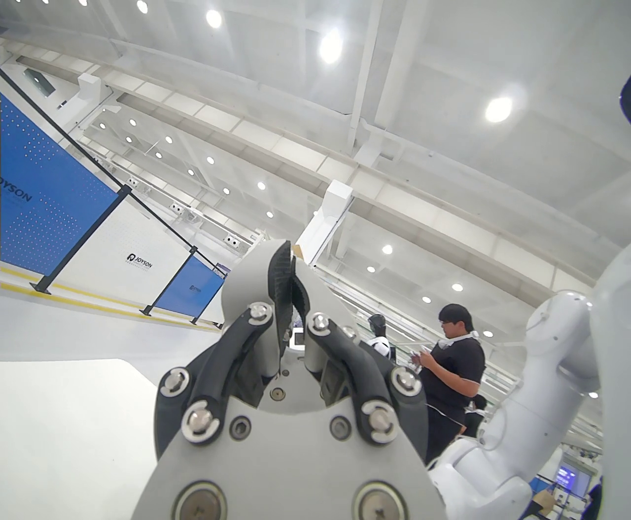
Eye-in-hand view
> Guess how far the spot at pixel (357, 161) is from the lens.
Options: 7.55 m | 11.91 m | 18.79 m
7.55 m
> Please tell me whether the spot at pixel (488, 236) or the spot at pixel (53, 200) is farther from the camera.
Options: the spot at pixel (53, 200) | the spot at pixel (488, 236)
the spot at pixel (488, 236)
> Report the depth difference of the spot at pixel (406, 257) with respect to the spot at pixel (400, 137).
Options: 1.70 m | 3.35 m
1.70 m
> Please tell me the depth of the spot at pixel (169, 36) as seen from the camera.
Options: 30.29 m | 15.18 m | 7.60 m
7.60 m
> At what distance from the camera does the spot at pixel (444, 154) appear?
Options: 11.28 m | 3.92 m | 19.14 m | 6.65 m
6.65 m
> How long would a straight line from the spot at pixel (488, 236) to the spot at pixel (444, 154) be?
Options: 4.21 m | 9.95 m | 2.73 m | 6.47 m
2.73 m
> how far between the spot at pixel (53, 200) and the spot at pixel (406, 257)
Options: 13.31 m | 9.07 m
9.07 m
